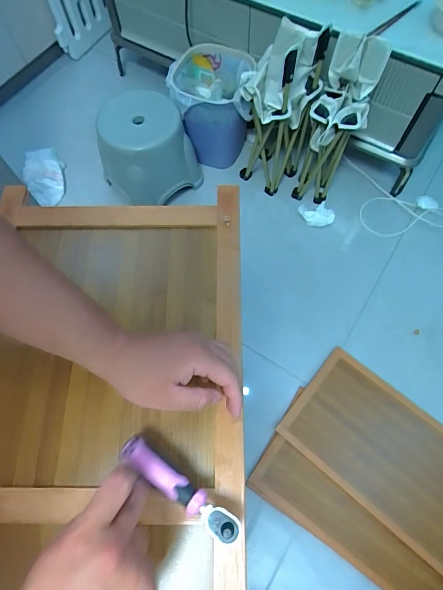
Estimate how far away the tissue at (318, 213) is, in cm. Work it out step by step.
Endpoints: (298, 213), (334, 213)
Actual span ≈ 12.6 cm
Apparent span = 334 − 298 = 36 px
Focal length ≈ 360 px
Distance from the camera = focal length × actual span ÷ apparent span = 360 × 12.6 ÷ 36 = 126.0 cm
